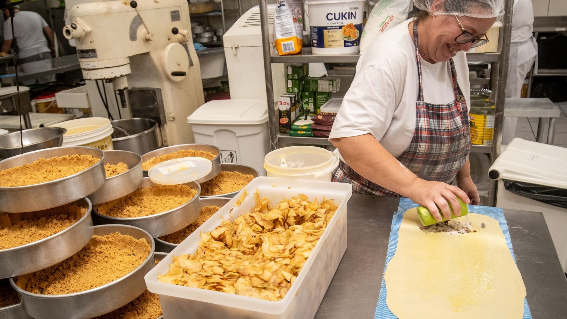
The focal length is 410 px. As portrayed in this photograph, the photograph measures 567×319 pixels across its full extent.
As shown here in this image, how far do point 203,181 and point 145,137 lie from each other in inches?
38.9

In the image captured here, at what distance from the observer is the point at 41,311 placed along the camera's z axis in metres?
1.04

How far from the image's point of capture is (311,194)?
1108 millimetres

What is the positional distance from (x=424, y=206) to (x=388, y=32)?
0.61m

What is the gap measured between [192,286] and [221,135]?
197 centimetres

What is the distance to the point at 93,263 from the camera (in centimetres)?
118

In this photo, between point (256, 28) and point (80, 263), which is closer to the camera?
point (80, 263)

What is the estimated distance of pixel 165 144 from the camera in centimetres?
278

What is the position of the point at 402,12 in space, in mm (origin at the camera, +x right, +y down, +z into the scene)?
(621, -763, 2119)

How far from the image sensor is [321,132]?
2492 mm

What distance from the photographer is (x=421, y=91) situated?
136 cm

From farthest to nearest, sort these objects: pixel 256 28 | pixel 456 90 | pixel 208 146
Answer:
pixel 256 28 → pixel 208 146 → pixel 456 90

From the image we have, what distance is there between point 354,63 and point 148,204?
187 centimetres

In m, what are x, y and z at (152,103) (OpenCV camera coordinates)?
(-0.85, -0.37, 2.66)

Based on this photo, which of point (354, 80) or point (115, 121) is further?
point (115, 121)

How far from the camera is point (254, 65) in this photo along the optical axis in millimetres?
2746

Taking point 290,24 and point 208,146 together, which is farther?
point 290,24

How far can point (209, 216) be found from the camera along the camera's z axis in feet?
5.03

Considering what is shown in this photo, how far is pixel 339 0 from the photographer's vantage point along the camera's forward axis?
6.91ft

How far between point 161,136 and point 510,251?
224 cm

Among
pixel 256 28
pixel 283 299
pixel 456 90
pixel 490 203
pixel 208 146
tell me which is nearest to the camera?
pixel 283 299

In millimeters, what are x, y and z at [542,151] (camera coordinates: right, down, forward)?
(1390, -42, 2188)

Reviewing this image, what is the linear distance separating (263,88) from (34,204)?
1.91m
